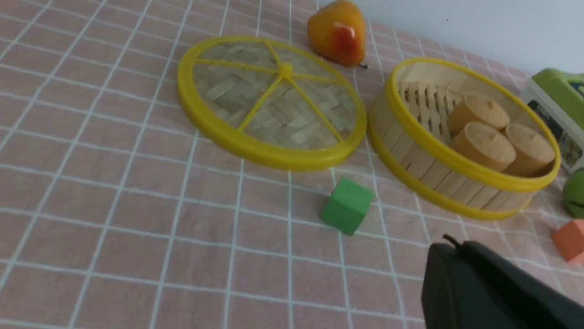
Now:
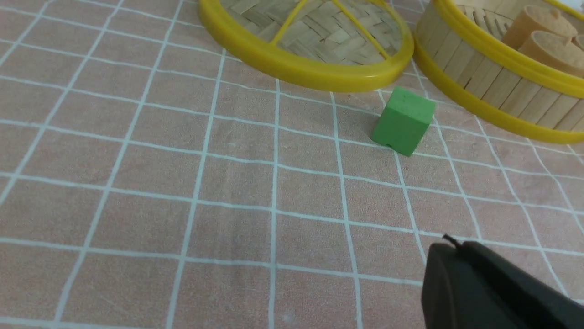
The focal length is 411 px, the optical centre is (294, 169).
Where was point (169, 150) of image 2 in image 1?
[142, 235]
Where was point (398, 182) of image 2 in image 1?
[338, 261]
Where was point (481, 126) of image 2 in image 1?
[418, 204]
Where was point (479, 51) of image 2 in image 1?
[417, 142]
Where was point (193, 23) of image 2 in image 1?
[172, 103]
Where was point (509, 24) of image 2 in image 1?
[456, 102]
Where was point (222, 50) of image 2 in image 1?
[195, 131]
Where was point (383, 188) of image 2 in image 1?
[324, 268]
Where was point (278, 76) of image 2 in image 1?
[244, 156]
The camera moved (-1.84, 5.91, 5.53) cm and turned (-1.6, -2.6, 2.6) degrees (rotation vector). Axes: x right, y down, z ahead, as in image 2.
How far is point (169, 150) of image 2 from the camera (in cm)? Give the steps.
In image 1: (142, 235)
Lens distortion: small
Without the rotation = (142, 235) rotated by (1.6, 2.6, -2.6) degrees = (166, 229)
Parallax in y = 229 - 150 = 79 px
Pixels from centre = 229 - 169 = 60 px
Depth = (focal length * move down - pixels from centre * move ahead) / parallax = (411 * 5.91 - 60 * 5.53) / 79 = (2429.01 - 331.8) / 79 = 2097.21 / 79 = 26.5 cm
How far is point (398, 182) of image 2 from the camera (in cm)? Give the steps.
In image 1: (338, 261)
Lens distortion: small
Without the rotation = (338, 261) rotated by (1.6, 2.6, -2.6) degrees = (361, 247)
Parallax in y = 247 - 182 = 65 px
Pixels from centre = 247 - 169 = 78 px
Depth = (focal length * move down - pixels from centre * move ahead) / parallax = (411 * 5.91 - 78 * 5.53) / 65 = (2429.01 - 431.34) / 65 = 1997.67 / 65 = 30.7 cm
